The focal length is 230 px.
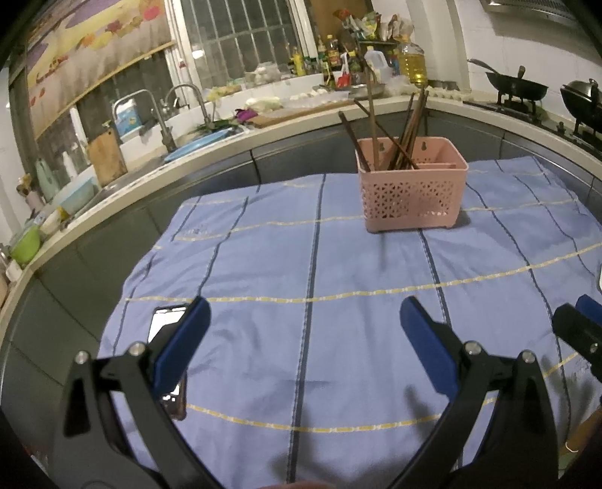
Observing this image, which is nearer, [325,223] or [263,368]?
[263,368]

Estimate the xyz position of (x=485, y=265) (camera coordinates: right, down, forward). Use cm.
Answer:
(25.1, 4.0, 24.9)

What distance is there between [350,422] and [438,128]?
1.02 metres

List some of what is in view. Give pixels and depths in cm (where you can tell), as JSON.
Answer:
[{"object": "phone", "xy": [165, 319]}, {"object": "pink perforated basket", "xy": [412, 195], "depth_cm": 29.4}, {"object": "counter", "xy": [338, 338], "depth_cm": 23.1}]

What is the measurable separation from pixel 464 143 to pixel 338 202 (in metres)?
0.68

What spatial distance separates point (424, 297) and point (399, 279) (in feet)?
0.14

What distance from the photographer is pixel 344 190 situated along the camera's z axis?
46.0 cm

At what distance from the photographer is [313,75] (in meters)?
1.03

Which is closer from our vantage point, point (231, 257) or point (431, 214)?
point (431, 214)

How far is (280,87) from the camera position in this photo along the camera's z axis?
1.01 meters

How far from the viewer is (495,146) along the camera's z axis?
1.831ft

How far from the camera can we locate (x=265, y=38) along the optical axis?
1.01 metres

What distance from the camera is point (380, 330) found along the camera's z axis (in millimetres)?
228

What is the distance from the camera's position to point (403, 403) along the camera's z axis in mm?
163

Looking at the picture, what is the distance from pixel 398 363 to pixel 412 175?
22.6 centimetres

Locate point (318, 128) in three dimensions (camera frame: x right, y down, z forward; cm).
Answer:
(4.4, -34.6, 68.4)

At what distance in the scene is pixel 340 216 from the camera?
0.39m

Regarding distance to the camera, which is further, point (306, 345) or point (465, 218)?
point (465, 218)
